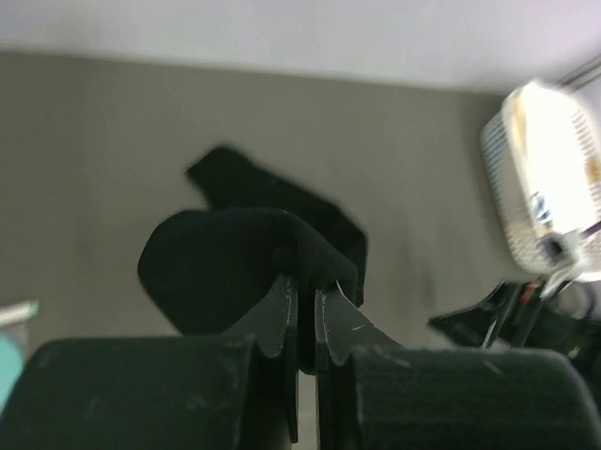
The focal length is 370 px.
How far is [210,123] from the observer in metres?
0.539

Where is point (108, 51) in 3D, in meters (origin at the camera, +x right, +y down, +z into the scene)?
(-0.273, -0.243, 0.504)

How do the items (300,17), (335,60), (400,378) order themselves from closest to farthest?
(400,378)
(300,17)
(335,60)

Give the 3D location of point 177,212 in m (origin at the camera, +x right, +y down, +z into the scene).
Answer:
(-0.173, -0.018, 0.493)

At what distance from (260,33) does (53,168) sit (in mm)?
328

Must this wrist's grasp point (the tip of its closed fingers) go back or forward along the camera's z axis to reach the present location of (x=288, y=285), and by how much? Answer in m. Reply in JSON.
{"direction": "back", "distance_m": 0.033}

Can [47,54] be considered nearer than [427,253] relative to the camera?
Yes

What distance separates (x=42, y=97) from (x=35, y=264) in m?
0.218

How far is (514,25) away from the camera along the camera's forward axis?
579mm

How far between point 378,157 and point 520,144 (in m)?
0.240

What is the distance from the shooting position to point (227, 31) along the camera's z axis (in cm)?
50.3

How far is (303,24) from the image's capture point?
1.681ft

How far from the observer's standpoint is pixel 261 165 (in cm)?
55.0

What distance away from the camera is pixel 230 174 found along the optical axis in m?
0.527

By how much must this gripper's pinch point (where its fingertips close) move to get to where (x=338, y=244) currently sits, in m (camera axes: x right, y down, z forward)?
(0.050, 0.009, 0.411)

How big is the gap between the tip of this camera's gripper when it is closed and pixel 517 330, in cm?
34.5

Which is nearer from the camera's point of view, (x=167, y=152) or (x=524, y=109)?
(x=167, y=152)

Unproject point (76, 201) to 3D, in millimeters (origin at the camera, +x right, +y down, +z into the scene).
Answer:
(-287, -31, 455)

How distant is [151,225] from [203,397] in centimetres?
48.7

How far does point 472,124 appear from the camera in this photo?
72.4 cm

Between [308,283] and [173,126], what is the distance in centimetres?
47.0

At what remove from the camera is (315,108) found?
0.606m

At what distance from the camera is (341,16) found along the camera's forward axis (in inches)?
19.96

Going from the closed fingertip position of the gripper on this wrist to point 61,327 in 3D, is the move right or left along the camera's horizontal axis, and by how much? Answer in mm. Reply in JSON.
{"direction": "left", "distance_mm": 283}

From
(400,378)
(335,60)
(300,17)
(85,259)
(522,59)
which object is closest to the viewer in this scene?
(400,378)

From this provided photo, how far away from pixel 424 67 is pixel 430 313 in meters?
0.432

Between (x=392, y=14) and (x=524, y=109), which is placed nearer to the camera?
(x=392, y=14)
